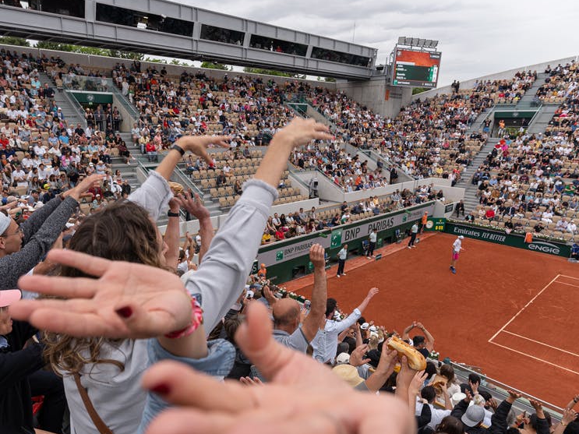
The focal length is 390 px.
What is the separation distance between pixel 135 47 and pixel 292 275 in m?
17.9

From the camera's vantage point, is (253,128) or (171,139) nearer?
(171,139)

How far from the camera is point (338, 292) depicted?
53.4 ft

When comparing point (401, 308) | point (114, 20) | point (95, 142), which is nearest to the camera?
point (401, 308)

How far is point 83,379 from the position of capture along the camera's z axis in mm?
1646

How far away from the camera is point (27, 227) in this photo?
3526 millimetres

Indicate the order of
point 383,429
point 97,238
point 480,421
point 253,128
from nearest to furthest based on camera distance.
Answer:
point 383,429 → point 97,238 → point 480,421 → point 253,128

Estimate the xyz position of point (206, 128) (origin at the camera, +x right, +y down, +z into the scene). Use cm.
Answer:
(-509, -542, 2344)

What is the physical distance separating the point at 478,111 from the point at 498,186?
39.7ft

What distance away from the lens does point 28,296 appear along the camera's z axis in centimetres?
295

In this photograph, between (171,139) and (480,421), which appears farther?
(171,139)

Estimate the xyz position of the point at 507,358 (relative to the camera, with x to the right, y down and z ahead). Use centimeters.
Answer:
(678, 441, 1248)

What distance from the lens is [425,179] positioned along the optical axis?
2987 centimetres

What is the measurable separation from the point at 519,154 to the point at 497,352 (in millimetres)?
22477

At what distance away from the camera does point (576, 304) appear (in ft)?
54.4

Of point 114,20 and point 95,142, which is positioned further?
point 114,20

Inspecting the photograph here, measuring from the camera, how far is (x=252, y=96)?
102ft

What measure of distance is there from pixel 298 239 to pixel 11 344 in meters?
14.3

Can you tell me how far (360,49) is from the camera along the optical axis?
123 ft

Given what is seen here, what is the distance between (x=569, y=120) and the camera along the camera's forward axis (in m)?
31.5

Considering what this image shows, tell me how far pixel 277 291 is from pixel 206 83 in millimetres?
22025

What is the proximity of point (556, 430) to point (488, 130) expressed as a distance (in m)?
34.9

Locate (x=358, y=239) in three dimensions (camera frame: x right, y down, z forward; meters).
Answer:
(3.53, 1.19, 20.48)
